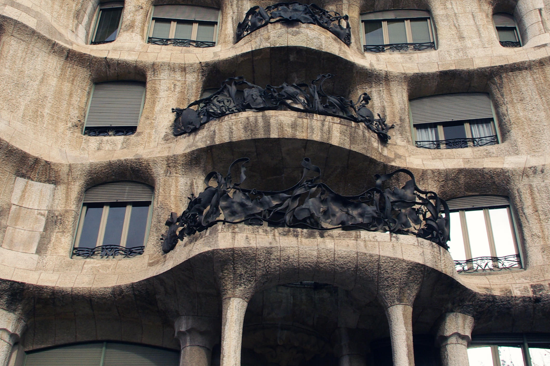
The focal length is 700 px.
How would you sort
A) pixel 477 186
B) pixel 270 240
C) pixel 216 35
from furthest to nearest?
pixel 216 35, pixel 477 186, pixel 270 240

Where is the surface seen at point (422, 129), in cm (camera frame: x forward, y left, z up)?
(1672, -352, 127)

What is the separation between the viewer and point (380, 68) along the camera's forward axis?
17.2 m

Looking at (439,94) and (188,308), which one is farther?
(439,94)

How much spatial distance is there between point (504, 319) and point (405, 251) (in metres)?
2.86

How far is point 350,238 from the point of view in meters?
12.3

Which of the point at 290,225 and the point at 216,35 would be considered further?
the point at 216,35

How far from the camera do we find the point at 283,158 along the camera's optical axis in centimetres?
1496

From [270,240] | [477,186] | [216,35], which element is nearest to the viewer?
[270,240]

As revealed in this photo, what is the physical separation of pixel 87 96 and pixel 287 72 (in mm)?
4870

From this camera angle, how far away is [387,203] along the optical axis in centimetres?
1275

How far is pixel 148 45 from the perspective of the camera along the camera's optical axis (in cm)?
1780

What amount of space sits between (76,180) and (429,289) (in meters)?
7.70

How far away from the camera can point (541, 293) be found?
1331cm

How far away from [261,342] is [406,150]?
5.40 meters

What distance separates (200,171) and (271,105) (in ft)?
6.90

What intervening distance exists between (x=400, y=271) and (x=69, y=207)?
7090 millimetres

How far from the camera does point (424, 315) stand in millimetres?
13489

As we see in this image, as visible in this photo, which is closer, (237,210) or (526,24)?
(237,210)

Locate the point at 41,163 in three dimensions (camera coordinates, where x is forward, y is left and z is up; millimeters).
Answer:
(14835, 4948, 421)

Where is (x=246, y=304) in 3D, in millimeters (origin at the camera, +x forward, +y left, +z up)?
(12069, 477, -2054)

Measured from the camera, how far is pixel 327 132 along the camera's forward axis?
47.8 feet

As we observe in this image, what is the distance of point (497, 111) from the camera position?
16441 millimetres
